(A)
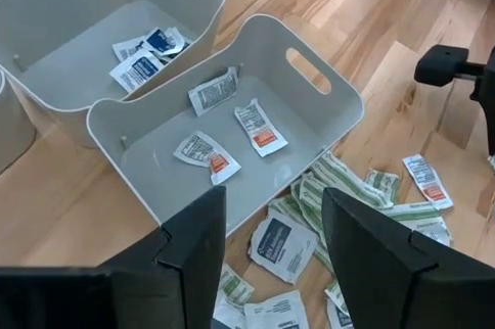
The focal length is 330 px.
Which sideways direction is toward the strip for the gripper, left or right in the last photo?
right
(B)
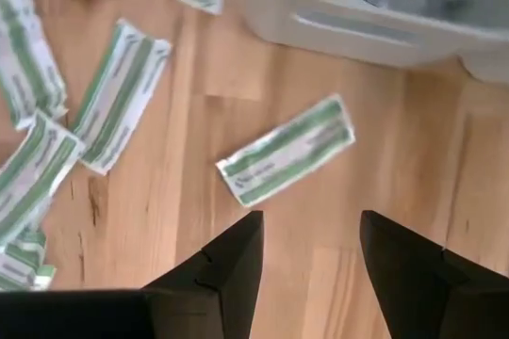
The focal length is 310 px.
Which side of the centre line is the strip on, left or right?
left
